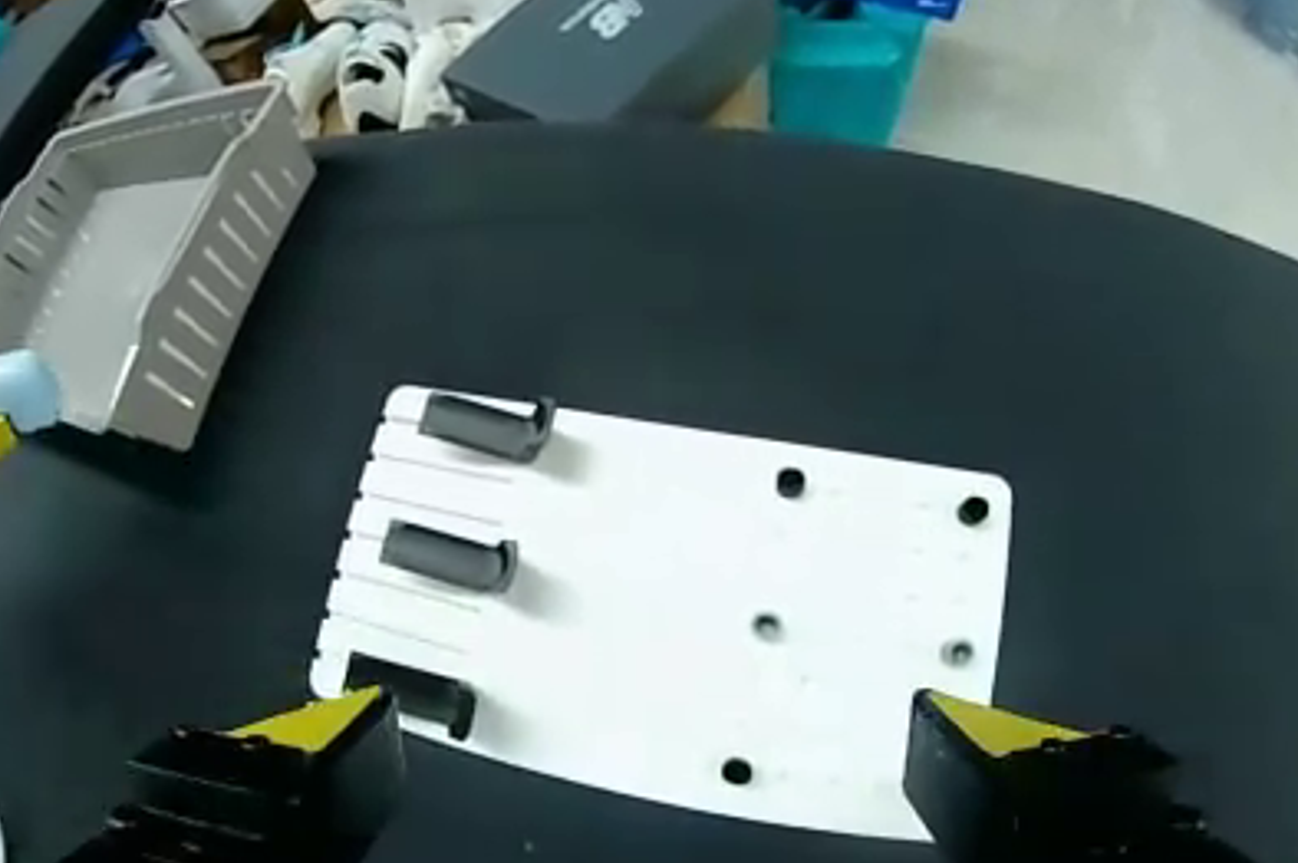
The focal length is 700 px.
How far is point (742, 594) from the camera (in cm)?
27.9
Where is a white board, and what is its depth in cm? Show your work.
Pixel: (726, 574)
Endpoints: (633, 796), (693, 428)
Size in the image = √((693 − 633)² + (796 − 428)²) = 373 px
True size ≈ 16.0 cm
Distance = focal length × true size / size in the image = 700 × 16.0 / 373 = 30.0 cm
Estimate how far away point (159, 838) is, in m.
0.054
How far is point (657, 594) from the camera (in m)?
0.283
